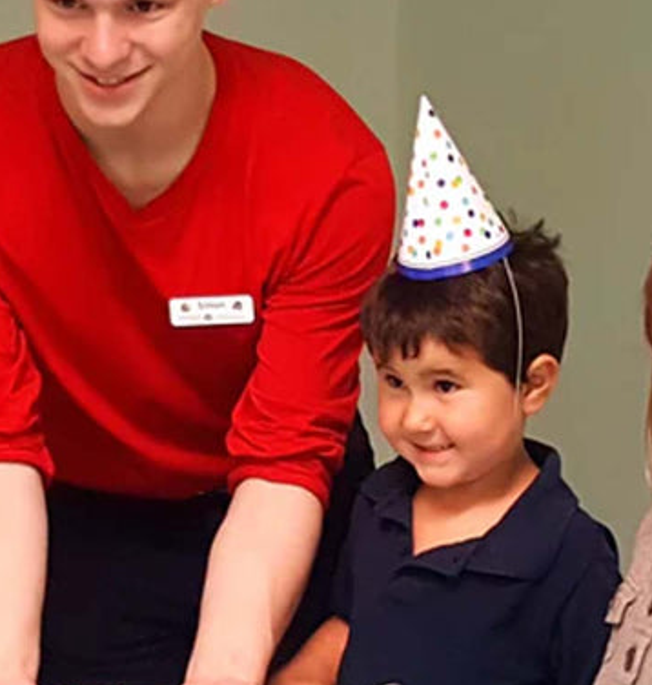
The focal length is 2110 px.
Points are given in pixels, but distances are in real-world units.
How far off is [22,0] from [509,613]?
73.3 inches

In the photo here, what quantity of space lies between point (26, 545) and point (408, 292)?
0.44 m

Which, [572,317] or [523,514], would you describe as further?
[572,317]

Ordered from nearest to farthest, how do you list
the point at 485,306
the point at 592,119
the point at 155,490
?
the point at 485,306, the point at 155,490, the point at 592,119

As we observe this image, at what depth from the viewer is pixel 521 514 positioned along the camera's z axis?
2.02 meters

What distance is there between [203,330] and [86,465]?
0.26m

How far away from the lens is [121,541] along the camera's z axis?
2.38 meters

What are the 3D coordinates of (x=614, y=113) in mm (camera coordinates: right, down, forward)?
(455, -360, 3400)

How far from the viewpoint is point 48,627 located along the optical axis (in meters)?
2.42

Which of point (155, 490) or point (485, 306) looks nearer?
point (485, 306)

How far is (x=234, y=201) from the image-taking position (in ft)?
7.03

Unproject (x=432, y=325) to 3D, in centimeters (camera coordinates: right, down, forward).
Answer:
(10, -2, 199)

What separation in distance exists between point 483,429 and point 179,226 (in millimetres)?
384

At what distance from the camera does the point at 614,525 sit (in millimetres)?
3444

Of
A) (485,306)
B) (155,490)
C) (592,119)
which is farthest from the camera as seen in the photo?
(592,119)

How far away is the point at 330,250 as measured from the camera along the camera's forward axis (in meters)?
2.12

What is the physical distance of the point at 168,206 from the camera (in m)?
2.15

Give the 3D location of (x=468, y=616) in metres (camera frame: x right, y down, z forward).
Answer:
(0.14, 0.26, 2.00)

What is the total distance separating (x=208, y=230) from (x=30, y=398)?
0.25 m

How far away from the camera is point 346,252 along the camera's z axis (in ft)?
6.99

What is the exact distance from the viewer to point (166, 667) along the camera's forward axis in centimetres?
244

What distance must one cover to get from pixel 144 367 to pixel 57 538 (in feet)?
0.97

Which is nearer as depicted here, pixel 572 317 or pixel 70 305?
pixel 70 305
